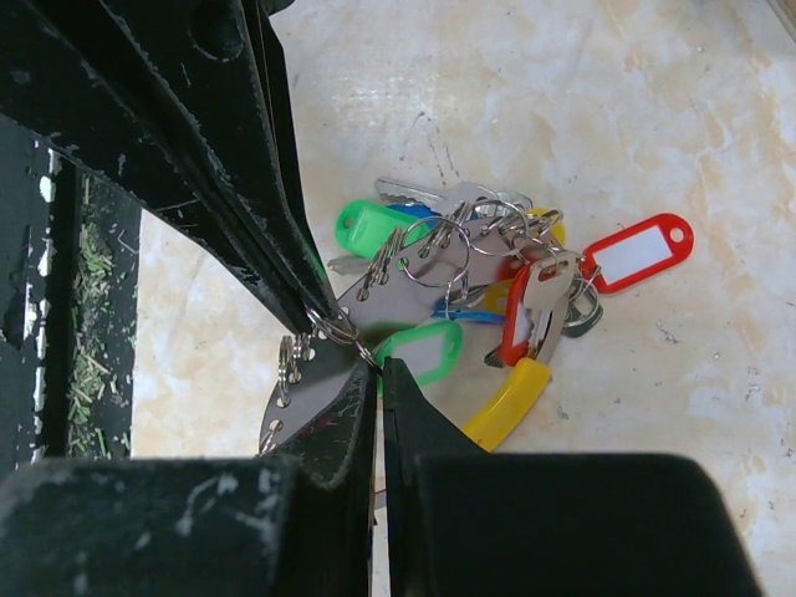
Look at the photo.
[request] If the image is rotated 180 degrees, which side of the red tag at (659, 243) does the yellow tag at (504, 411) end up on: right or left?
[reply] Right.
[request] Going to the red tag at (659, 243) and then back again, does the gripper move rightward first, in the camera's view?
[reply] Yes.
[request] Scanning this photo from top to bottom, which of the yellow tag at (504, 411) or the red tag at (659, 243) do you reach last?
[reply] The yellow tag.
